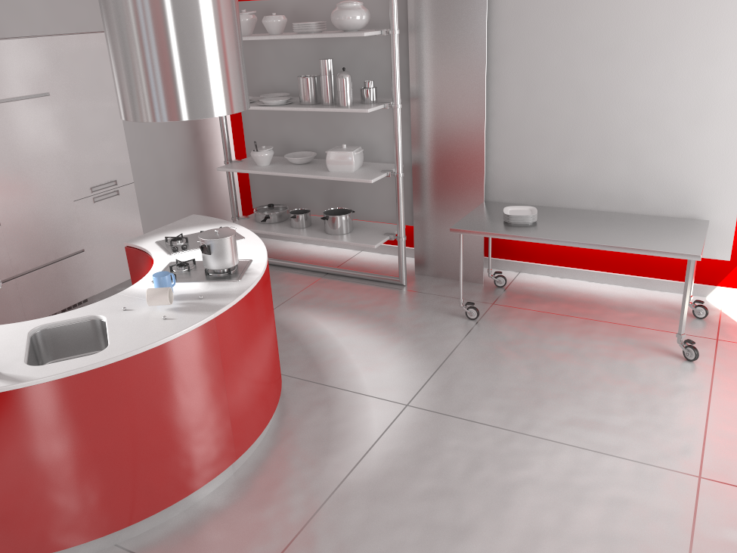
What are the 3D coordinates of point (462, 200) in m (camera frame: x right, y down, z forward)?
(0.73, -0.59, 5.20)

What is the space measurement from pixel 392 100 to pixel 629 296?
7.48 ft

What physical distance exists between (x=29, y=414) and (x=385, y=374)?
6.98 feet

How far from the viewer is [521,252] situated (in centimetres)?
552

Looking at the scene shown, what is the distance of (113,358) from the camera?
2618mm

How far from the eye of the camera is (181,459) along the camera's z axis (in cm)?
295

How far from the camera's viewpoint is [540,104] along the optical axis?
4730 millimetres

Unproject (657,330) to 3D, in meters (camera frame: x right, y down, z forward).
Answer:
(1.93, 0.36, 4.48)

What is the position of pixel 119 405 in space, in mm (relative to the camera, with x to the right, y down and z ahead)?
(-998, 519, 2688)

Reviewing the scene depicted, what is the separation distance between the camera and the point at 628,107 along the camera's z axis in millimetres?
4464

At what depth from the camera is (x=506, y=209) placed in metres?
4.65

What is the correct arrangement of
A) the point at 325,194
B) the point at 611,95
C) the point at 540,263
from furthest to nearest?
1. the point at 325,194
2. the point at 540,263
3. the point at 611,95

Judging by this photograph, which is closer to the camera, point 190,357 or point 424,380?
point 190,357

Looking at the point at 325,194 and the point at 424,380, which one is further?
the point at 325,194

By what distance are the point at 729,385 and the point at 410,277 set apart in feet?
8.29

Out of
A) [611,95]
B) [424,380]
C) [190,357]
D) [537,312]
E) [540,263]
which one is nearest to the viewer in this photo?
[190,357]

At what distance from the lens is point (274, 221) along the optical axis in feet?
19.0

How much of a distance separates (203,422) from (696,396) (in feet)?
8.75

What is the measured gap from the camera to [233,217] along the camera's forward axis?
6.02 meters

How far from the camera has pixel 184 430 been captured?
293 centimetres

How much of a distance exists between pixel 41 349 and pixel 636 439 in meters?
2.88

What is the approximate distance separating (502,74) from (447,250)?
1.41 m
